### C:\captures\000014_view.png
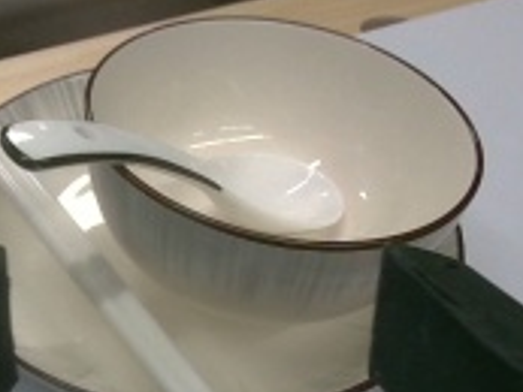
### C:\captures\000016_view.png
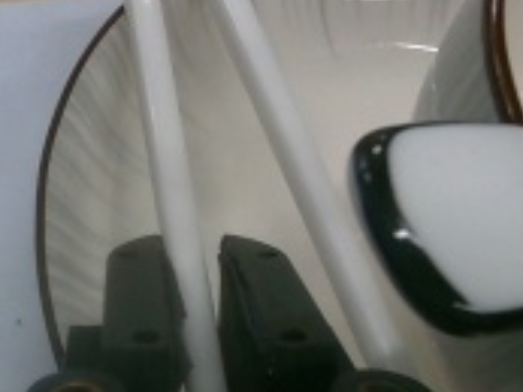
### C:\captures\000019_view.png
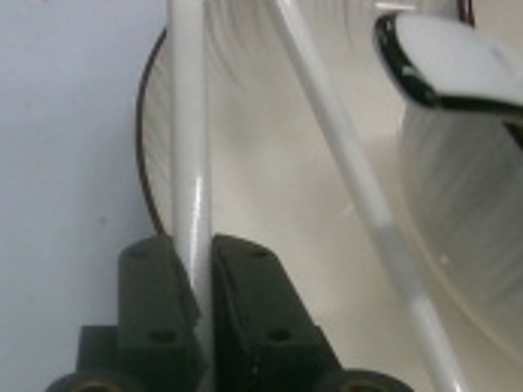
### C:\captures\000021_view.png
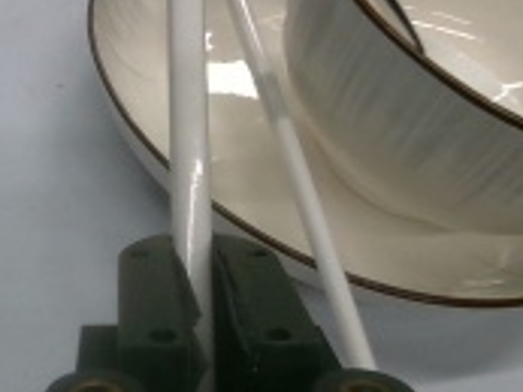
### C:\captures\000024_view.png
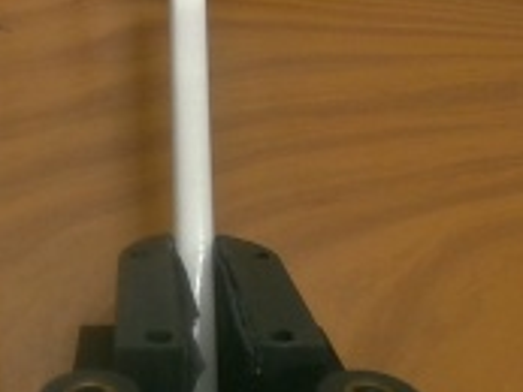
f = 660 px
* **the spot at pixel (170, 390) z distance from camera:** 7.4 centimetres
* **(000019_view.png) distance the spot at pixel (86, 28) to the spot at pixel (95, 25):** 0.4 centimetres
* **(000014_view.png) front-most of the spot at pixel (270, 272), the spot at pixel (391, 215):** the spot at pixel (270, 272)
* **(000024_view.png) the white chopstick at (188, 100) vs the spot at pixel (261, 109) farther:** the spot at pixel (261, 109)
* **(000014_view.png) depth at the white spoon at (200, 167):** 19.7 centimetres
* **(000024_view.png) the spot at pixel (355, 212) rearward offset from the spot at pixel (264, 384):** 6.7 centimetres
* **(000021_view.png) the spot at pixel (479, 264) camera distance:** 19.6 centimetres
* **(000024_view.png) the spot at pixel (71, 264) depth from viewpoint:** 11.2 centimetres
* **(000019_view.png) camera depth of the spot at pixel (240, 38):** 19.9 centimetres
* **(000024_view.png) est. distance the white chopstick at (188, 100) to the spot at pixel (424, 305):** 6.1 centimetres
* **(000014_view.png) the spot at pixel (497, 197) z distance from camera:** 31.1 centimetres
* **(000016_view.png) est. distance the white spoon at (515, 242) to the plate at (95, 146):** 8.7 centimetres
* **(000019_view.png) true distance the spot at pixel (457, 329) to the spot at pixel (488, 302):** 4.2 centimetres
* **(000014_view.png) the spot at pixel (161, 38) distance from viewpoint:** 22.7 centimetres
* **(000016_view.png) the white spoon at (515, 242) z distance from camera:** 5.3 centimetres
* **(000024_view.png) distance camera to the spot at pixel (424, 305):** 13.4 centimetres
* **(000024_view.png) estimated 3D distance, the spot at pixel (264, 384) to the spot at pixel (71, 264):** 5.2 centimetres
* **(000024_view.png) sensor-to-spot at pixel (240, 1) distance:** 16.3 centimetres
